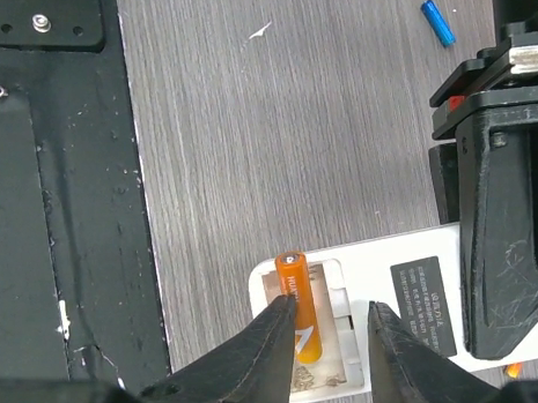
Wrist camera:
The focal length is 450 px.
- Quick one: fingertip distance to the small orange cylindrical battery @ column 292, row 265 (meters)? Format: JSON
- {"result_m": 0.019}
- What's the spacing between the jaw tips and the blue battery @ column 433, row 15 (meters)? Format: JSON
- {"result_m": 0.346}
